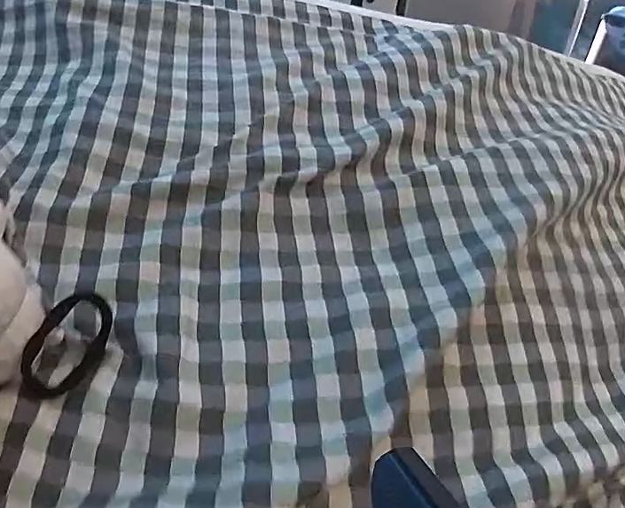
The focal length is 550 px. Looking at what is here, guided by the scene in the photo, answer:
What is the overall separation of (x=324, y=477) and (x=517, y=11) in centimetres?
220.8

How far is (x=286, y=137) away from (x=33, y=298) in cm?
16.7

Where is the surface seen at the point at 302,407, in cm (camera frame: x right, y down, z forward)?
(-0.2, 5.9, 20.7)

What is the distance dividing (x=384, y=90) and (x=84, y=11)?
0.206 m

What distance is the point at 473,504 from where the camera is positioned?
0.634 feet

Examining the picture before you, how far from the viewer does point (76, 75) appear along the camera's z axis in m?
0.301

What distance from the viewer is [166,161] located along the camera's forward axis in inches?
10.80

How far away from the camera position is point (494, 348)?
0.247m

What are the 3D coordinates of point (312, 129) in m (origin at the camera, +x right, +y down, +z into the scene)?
(0.002, -0.070, 0.309)

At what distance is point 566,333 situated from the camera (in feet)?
0.861

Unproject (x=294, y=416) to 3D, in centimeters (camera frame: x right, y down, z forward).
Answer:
(-0.5, 6.2, 20.5)

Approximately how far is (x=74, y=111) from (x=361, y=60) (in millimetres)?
196

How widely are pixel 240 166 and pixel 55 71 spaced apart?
5.95 inches

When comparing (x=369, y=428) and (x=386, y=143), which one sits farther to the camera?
(x=386, y=143)

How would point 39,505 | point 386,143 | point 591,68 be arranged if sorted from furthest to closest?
point 591,68
point 386,143
point 39,505

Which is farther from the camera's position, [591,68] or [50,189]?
[591,68]

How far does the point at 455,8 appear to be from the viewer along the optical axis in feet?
5.387

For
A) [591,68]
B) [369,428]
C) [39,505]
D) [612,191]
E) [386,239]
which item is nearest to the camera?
[39,505]

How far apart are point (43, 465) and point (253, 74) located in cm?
25.7

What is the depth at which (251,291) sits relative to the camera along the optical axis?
0.786 ft

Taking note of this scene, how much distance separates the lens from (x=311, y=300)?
24.4 cm

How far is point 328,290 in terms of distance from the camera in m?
0.249

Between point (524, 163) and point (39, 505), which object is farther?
point (524, 163)
